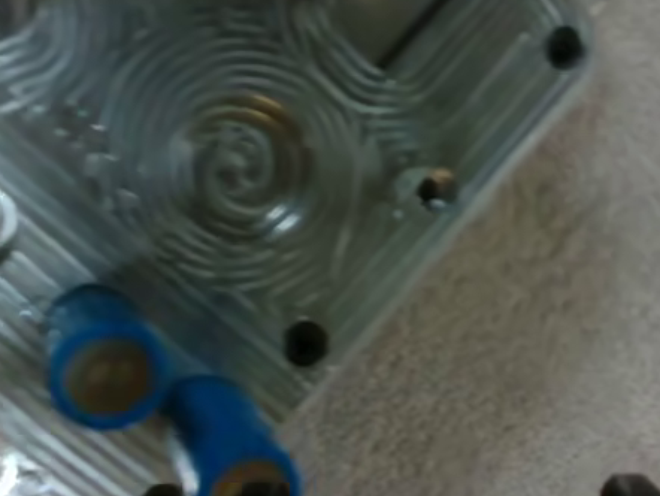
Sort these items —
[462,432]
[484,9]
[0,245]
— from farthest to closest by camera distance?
[462,432], [484,9], [0,245]

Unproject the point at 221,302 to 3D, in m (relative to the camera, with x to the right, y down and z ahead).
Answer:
(-0.023, 0.012, 0.199)

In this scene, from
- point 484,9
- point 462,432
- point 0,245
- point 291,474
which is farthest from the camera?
point 462,432

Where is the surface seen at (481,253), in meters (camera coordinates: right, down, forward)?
(0.047, 0.002, 0.281)

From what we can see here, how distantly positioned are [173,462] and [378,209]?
72mm

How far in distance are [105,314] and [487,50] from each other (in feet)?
0.361

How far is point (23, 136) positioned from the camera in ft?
0.608

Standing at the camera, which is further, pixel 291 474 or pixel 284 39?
pixel 284 39

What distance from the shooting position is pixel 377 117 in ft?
0.680

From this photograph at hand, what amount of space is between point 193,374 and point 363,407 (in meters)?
0.087

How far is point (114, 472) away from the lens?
0.195 m

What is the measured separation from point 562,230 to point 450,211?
88 mm

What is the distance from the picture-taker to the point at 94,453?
193 millimetres

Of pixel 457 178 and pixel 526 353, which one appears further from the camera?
pixel 526 353

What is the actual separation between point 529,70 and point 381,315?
69 mm

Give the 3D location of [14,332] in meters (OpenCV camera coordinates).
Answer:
(-0.063, 0.017, 0.187)

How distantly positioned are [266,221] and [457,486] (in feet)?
0.423

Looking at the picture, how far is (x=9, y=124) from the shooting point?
0.184 meters

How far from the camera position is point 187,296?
0.197m

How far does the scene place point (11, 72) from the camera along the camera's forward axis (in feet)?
0.603

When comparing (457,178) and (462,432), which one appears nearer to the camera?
(457,178)

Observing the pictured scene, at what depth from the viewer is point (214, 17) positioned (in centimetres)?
19.5

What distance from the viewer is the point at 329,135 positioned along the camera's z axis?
20.4 centimetres
